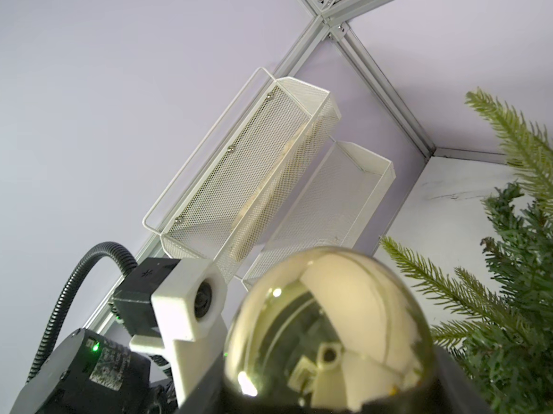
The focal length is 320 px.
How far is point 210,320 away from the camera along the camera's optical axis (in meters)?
0.18

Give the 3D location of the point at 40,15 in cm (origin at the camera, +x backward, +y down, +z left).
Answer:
(-47.1, -24.2, 31.1)

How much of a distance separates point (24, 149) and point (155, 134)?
16.1 cm

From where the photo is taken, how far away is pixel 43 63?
48.2cm

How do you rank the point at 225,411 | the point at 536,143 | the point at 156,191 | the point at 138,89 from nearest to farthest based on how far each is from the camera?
the point at 225,411 < the point at 536,143 < the point at 138,89 < the point at 156,191

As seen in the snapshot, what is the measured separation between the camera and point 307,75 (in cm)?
61.0

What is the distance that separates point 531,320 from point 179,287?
17.4 cm

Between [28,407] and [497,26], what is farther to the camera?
[497,26]

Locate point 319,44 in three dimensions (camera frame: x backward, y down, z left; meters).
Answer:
(-0.605, -0.299, -0.087)

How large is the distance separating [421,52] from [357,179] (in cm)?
25.7

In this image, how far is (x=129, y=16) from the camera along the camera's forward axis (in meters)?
0.50

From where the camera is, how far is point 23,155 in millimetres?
498

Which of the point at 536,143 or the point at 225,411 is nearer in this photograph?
the point at 225,411

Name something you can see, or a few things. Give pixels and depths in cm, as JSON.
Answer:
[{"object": "shiny mirrored ornament", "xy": [330, 338], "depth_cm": 6.8}]

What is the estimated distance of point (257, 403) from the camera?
70mm

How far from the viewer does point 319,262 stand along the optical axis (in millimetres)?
79

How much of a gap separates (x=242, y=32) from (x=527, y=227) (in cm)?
53.1

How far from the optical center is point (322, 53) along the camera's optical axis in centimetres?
61.1
